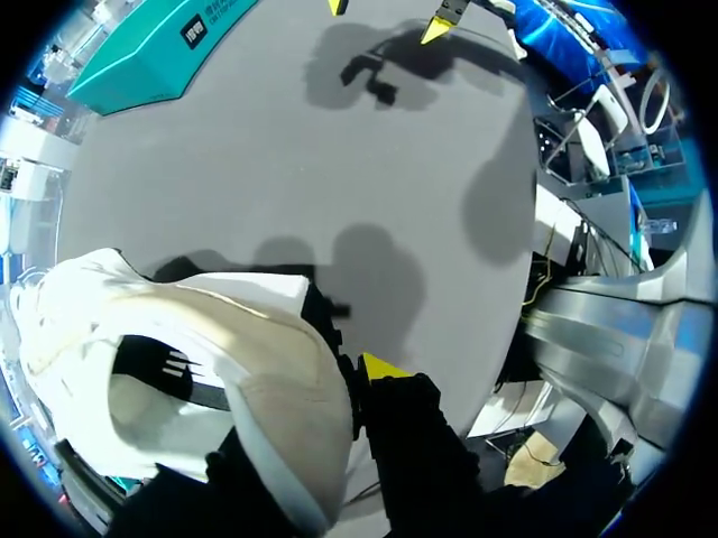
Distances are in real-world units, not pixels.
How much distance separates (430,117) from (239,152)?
0.865 ft

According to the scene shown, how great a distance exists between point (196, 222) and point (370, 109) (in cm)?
27.2

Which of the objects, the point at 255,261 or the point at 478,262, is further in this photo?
the point at 478,262

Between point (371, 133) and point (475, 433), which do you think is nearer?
point (371, 133)

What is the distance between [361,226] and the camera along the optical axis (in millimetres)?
273

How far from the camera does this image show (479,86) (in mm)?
276

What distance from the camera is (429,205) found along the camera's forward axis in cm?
27.9

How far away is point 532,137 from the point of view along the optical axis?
0.288 metres

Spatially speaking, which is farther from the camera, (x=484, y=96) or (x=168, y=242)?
(x=484, y=96)

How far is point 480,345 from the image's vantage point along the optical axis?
0.971ft

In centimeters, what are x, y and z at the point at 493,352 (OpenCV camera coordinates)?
(21.6, 12.8, 29.9)

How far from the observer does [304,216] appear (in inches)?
10.51

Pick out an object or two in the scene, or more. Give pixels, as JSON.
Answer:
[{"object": "shoe", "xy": [168, 371]}]

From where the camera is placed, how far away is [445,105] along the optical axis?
0.898ft

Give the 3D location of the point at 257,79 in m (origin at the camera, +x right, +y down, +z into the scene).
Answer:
(-0.139, -0.281, 0.248)

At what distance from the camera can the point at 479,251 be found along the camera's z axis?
288 millimetres

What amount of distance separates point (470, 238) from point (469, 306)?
0.092 meters

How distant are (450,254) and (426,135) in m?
0.166
